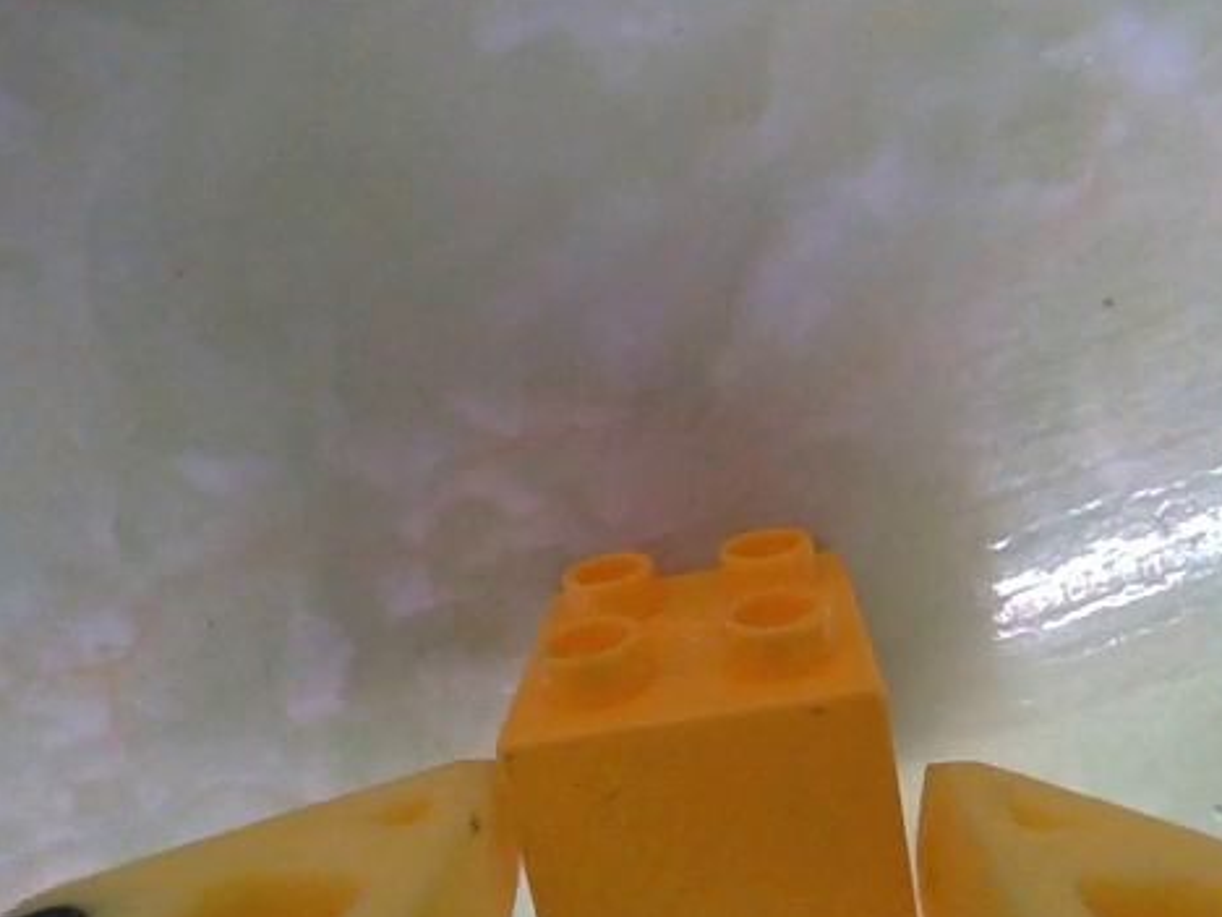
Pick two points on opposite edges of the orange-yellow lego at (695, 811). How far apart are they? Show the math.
Physical size ≈ 3.1 cm
Edge pixels: (520, 836), (895, 784)
Size in pixels = sqrt((895 - 520)^2 + (836 - 784)^2) = 379 px
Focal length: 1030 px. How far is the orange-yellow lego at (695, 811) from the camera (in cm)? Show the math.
Depth = focal length * physical size / size in pixels = 1030 * 3.1 / 379 = 8.4 cm
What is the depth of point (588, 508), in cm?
11.0
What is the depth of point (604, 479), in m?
0.109
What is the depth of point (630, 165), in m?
0.101
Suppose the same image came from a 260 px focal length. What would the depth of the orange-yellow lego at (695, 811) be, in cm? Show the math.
Depth = focal length * physical size / size in pixels = 260 * 3.1 / 379 = 2.1 cm
